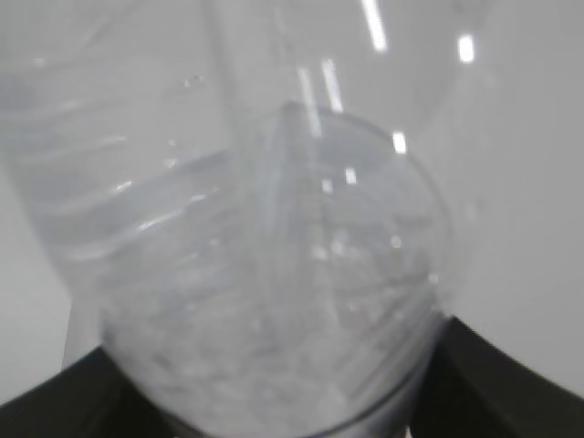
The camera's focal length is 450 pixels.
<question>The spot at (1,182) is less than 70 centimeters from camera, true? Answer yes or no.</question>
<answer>yes</answer>
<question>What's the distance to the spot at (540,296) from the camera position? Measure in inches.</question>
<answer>The spot at (540,296) sits about 11.3 inches away.</answer>
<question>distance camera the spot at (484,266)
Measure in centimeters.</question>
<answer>The depth is 29.8 centimeters.</answer>
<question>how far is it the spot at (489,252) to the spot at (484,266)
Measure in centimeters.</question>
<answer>~1.1 centimeters</answer>
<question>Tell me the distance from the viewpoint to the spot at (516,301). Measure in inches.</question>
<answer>The spot at (516,301) sits about 11.4 inches away.</answer>
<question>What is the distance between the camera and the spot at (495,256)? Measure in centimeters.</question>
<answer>The spot at (495,256) sits about 29.5 centimeters away.</answer>
